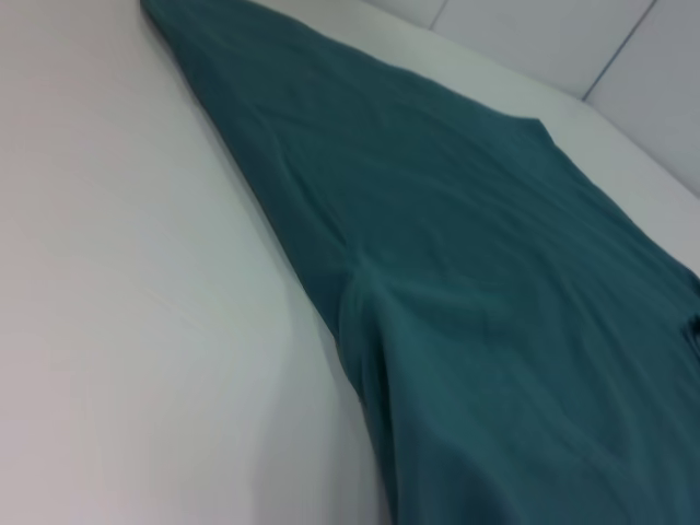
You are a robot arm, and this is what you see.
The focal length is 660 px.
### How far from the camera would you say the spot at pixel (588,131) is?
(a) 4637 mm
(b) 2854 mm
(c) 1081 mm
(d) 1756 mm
c

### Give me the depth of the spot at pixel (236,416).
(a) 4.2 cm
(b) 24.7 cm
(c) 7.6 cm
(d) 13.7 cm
b

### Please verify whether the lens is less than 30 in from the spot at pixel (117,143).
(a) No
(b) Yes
b

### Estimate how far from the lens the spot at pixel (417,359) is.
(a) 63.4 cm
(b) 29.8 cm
b

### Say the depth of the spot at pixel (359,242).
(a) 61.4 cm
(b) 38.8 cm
b

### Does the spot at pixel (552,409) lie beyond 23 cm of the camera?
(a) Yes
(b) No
a

